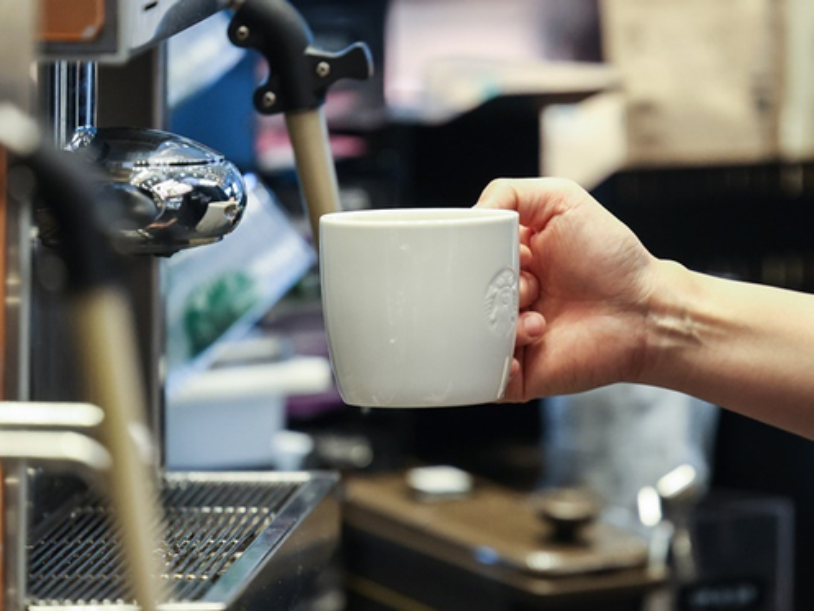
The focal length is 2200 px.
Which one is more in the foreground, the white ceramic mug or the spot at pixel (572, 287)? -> Going with the white ceramic mug.
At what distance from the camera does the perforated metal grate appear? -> Close to 109.1 cm.
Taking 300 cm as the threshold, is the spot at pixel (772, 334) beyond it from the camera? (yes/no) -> no
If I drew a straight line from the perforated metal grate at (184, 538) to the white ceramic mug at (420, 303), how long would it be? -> It comes to 18.4 cm.
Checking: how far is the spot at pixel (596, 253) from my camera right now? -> Maybe 121.5 cm.
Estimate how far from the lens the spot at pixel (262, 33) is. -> I'd say 114.0 cm.
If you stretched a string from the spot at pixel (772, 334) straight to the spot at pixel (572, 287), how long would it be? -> The distance is about 12.6 cm.
